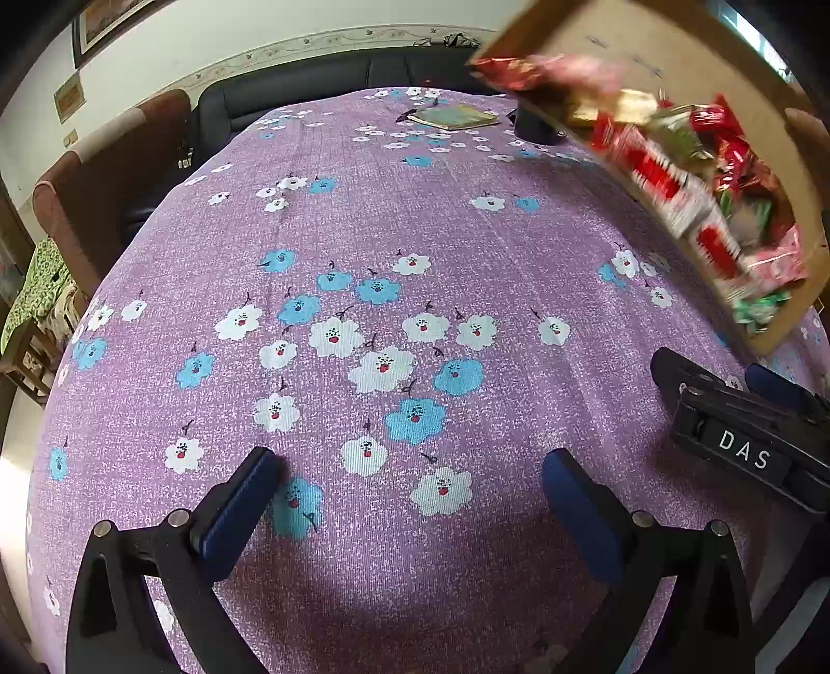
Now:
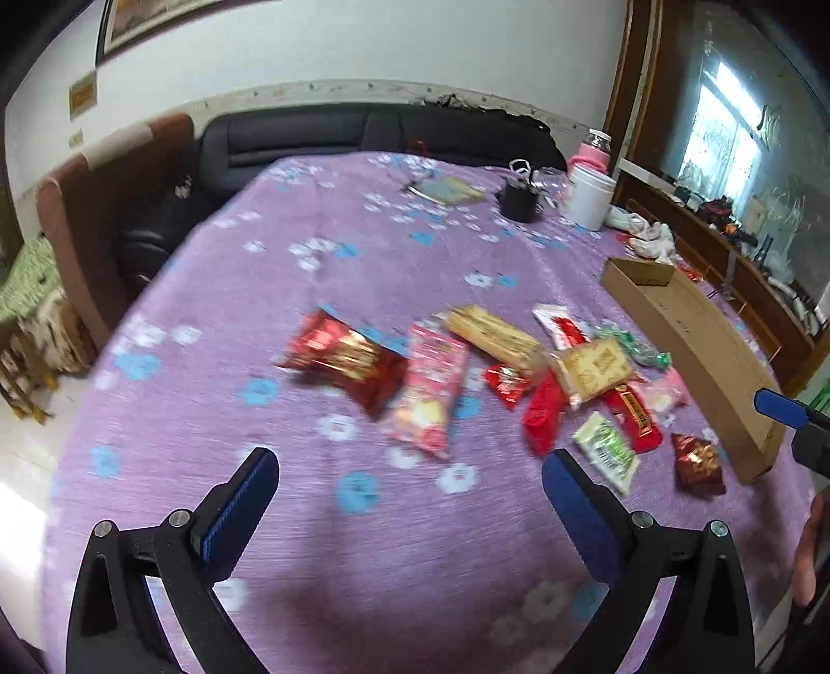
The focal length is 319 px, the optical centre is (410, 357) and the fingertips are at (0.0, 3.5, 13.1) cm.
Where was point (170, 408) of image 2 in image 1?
[111, 399]
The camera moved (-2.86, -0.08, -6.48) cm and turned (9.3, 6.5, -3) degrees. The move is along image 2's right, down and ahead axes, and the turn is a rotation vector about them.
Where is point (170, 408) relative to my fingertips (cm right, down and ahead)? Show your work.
Match in image 1: (111, 399)
Lens distortion: too large to triangulate
Estimated depth ≈ 15.9 cm
Right of the camera ≈ -15.2 cm
Down from the camera ≈ 3.2 cm
From the fingertips = (right, down, depth) − fingertips = (-15.2, 3.2, 15.9) − (0.0, 3.5, 13.1) = (-15.2, -0.3, 2.8) cm
Between the fingers? no
